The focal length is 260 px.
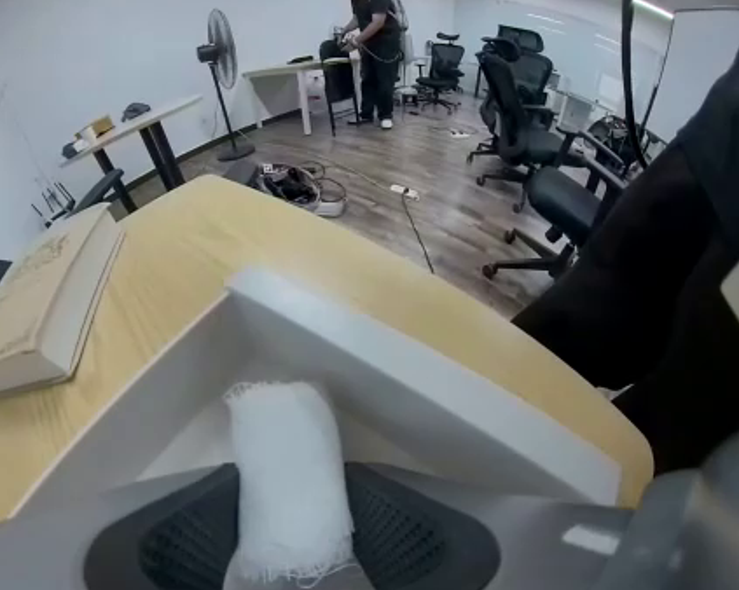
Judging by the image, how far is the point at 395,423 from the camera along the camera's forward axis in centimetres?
10.5

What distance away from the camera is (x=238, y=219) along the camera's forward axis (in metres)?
0.269

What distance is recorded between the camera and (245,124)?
10.569ft

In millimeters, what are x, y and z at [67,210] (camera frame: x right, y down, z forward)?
(-2149, -771, 1127)

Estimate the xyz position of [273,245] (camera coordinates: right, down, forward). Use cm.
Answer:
(-8.9, -5.0, 24.0)

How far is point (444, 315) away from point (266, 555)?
0.605 feet

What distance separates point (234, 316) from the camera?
0.357 feet

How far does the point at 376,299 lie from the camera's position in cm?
20.6

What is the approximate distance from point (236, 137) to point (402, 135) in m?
2.187

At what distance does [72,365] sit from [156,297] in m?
0.095

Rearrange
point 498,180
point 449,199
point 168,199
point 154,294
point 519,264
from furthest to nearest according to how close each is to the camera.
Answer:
point 498,180, point 449,199, point 519,264, point 168,199, point 154,294

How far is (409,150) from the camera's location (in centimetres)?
262.3

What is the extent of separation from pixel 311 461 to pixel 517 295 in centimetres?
152.5

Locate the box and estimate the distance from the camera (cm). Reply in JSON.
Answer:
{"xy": [421, 381], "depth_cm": 8.7}

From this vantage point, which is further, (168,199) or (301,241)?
(168,199)

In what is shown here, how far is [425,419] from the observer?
91mm

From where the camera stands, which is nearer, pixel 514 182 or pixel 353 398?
pixel 353 398

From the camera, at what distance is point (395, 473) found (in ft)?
0.262
